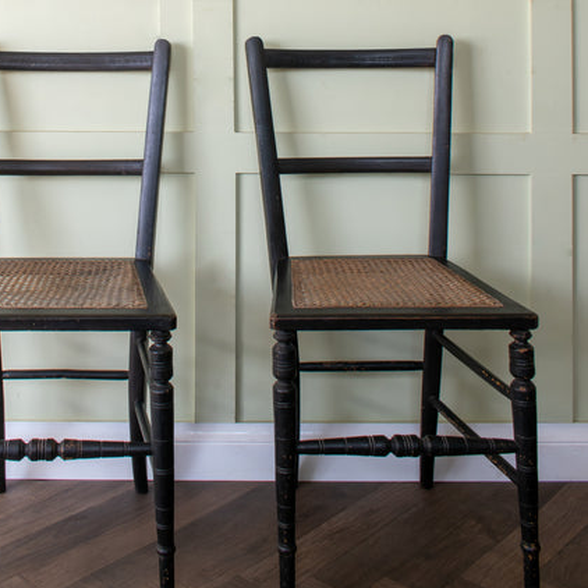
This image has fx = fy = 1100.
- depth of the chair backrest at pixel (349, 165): 1.92 metres.
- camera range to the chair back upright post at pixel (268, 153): 1.89 metres.
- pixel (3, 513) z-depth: 1.95 metres.
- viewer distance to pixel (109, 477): 2.10 metres.
